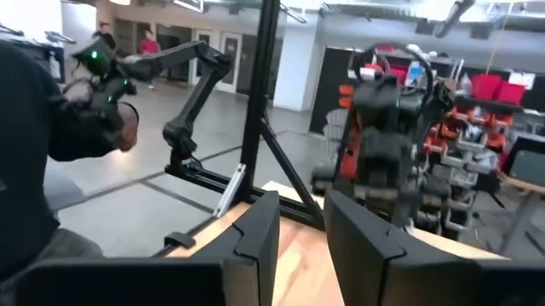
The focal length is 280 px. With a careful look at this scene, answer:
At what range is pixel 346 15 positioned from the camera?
443.0cm

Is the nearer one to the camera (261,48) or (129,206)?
(261,48)

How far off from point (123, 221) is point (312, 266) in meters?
1.810

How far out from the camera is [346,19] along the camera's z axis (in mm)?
4444

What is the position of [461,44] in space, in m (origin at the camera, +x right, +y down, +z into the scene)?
(2.689, -1.580, 3.897)

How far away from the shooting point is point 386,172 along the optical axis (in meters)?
0.365

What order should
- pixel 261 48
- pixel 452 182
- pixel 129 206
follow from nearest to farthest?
pixel 261 48
pixel 452 182
pixel 129 206

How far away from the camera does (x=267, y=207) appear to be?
0.280ft

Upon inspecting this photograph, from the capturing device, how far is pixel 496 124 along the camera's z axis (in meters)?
1.737

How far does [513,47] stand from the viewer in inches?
143.84

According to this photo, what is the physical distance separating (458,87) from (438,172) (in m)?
0.619

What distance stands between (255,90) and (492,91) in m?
1.773

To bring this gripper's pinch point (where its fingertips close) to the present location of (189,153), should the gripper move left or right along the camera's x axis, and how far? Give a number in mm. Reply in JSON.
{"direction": "left", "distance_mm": 262}

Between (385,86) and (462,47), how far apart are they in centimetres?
456.4

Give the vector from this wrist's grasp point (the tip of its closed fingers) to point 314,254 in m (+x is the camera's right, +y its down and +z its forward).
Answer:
(0.076, 0.194, 0.476)

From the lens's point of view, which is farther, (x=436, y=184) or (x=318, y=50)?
(x=318, y=50)

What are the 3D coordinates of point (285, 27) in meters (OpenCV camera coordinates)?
(0.206, -2.248, 4.840)

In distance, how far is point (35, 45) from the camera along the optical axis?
4.975 metres

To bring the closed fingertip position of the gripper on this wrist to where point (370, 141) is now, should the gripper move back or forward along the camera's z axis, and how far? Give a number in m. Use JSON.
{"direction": "forward", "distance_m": 0.251}

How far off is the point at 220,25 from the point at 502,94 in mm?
4320

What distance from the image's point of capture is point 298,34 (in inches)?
188.33

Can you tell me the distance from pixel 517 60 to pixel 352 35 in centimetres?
224.6

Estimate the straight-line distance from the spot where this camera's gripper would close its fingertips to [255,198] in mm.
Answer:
657

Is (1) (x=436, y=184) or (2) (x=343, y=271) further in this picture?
(1) (x=436, y=184)

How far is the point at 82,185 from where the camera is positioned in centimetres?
230.4

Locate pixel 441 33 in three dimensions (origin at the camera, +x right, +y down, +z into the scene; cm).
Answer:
(245.5, -178.0, 399.5)

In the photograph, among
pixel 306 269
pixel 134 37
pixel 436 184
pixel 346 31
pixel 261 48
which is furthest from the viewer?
pixel 134 37
